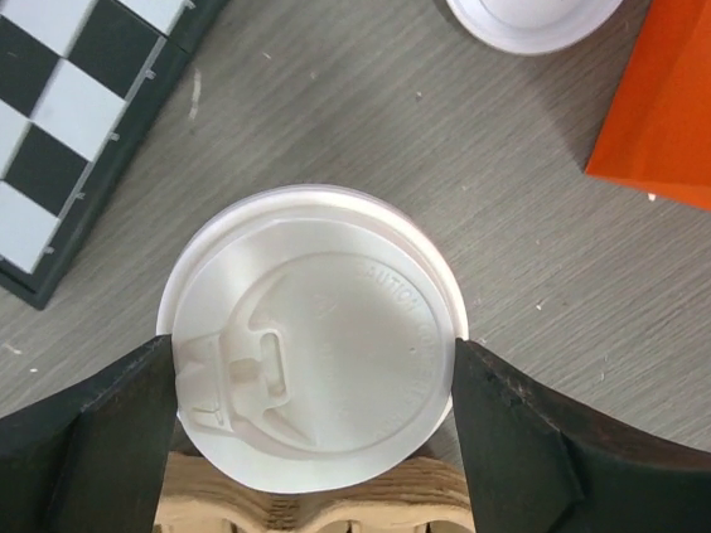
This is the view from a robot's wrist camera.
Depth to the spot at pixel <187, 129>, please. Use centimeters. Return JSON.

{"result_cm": 28.1}

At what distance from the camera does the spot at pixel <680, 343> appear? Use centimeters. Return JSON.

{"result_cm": 30.9}

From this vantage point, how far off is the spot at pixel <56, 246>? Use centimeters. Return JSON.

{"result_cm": 27.5}

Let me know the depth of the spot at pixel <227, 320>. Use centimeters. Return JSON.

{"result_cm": 14.0}

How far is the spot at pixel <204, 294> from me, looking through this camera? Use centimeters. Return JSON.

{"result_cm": 13.8}

